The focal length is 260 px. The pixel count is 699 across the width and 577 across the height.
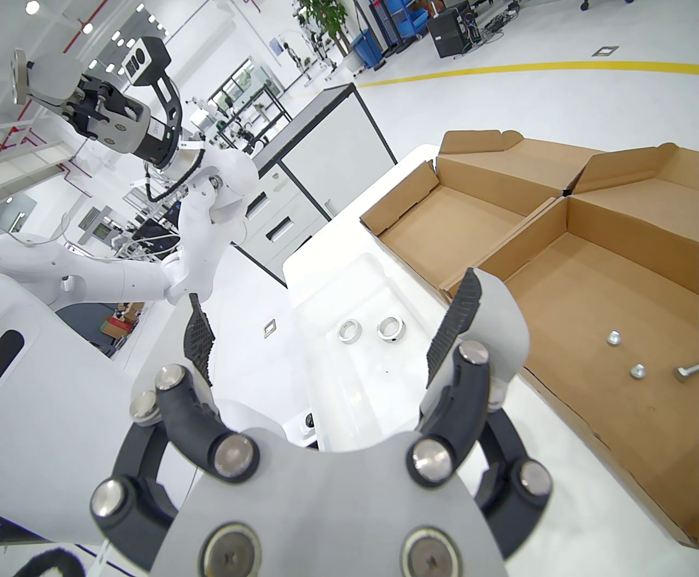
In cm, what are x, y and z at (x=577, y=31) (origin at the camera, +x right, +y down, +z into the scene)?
(191.8, -194.0, 172.6)

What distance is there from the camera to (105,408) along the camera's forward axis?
0.322m

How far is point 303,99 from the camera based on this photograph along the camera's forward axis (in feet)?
15.546

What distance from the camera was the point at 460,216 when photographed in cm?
52.9

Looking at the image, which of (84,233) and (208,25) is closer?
(208,25)

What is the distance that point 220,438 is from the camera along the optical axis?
0.060 meters

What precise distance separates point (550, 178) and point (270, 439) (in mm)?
522

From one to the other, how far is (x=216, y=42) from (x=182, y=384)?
640.2 centimetres

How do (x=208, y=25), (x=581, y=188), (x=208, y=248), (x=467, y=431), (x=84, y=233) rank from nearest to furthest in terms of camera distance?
1. (x=467, y=431)
2. (x=581, y=188)
3. (x=208, y=248)
4. (x=208, y=25)
5. (x=84, y=233)

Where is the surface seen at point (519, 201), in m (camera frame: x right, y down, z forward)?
(0.320, -0.137, 0.432)

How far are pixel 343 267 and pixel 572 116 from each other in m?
1.766

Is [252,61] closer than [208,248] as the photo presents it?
No

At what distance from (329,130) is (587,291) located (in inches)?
35.39

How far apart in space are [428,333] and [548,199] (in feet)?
0.867

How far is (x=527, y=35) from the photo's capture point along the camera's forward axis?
7.033 ft

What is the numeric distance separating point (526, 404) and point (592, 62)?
245.2 cm

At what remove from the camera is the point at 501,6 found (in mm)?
2819

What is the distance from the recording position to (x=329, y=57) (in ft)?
14.735

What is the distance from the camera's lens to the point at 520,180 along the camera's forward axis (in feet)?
1.347

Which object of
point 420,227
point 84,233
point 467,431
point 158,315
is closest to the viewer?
point 467,431

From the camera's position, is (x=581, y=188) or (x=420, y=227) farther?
(x=420, y=227)

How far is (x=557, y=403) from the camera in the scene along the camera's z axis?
0.243 meters

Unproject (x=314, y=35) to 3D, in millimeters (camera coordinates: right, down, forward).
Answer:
(-304, -4248, 4325)
